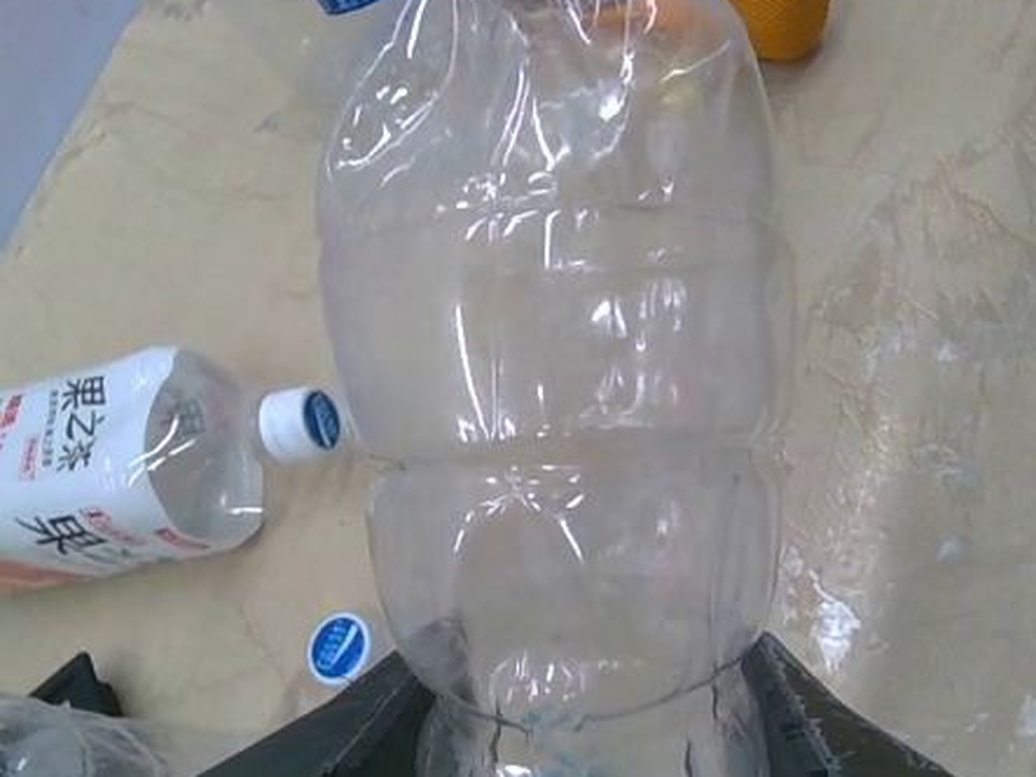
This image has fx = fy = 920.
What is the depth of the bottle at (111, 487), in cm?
38.5
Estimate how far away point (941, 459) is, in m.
0.323
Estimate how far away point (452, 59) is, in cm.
9.0
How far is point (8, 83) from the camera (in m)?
0.581
